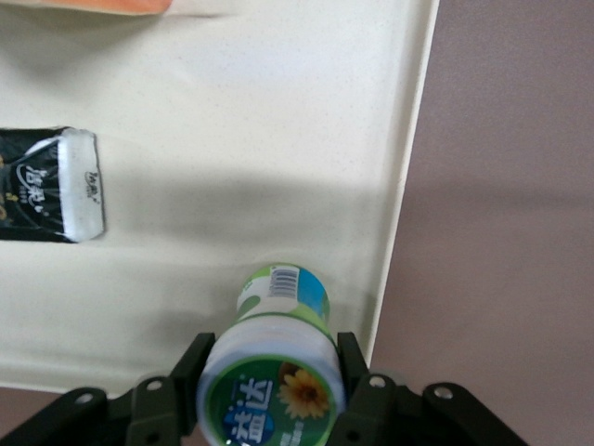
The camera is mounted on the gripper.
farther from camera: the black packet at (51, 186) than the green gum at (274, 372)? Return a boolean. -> True
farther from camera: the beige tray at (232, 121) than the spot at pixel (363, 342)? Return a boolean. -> False
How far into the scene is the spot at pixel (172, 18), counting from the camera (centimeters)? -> 16.9 cm.
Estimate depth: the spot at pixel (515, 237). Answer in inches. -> 7.7 in.
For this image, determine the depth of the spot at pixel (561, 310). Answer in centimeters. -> 20.5 cm.
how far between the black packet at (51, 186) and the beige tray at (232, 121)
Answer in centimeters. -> 8.9 cm.
